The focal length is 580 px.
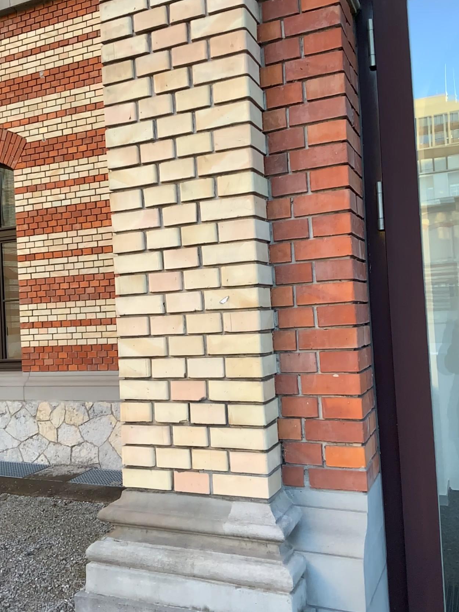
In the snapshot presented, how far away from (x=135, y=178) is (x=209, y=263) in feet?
1.27

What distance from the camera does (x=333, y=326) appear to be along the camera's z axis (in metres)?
1.78

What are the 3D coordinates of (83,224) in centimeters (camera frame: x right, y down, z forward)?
(-50, -28, 199)

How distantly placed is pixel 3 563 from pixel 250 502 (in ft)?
9.42

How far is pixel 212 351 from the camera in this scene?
5.88ft

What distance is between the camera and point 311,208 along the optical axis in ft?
5.88

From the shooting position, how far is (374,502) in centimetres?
176

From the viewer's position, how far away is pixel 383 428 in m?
1.93

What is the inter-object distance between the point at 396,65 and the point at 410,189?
16.1 inches

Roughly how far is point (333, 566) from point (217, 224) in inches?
41.4

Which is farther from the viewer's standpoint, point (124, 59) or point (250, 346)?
point (124, 59)

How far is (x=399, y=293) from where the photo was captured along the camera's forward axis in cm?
193

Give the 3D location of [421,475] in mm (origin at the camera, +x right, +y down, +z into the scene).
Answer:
(625, 551, 1928)

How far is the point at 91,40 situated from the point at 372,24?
3.10 feet

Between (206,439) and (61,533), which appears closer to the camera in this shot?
(206,439)

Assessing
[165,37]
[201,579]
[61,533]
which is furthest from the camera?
[61,533]

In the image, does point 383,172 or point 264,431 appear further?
point 383,172

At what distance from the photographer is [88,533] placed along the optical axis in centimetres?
433

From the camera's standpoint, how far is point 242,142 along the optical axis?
1.75 meters

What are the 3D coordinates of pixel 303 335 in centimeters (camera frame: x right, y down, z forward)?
(23, 9, 181)

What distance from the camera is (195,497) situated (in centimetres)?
180

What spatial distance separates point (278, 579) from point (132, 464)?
1.89ft

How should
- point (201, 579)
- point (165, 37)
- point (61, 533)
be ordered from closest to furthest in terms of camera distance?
point (201, 579) → point (165, 37) → point (61, 533)
